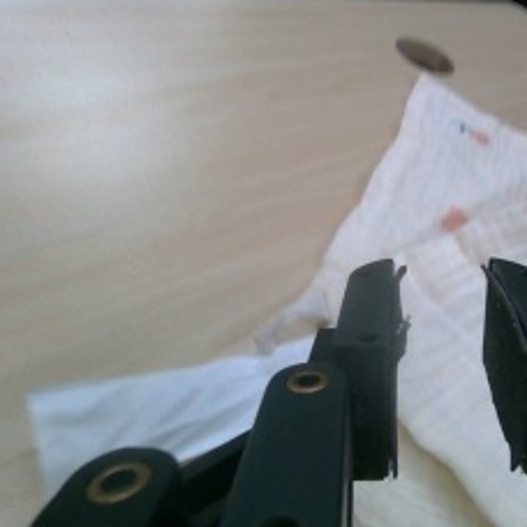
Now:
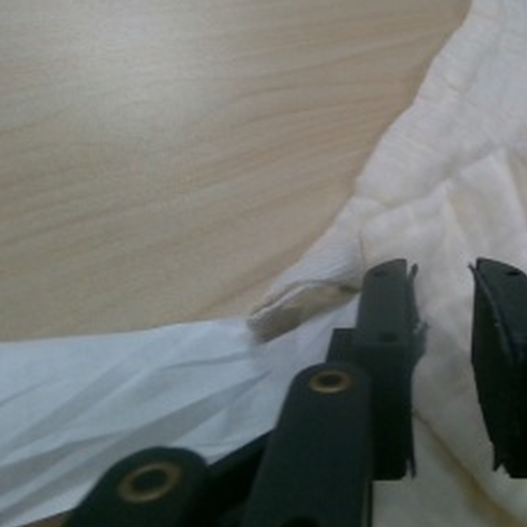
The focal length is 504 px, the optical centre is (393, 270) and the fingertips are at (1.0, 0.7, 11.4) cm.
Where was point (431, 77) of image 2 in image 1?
[372, 183]
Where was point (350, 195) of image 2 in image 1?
[319, 267]
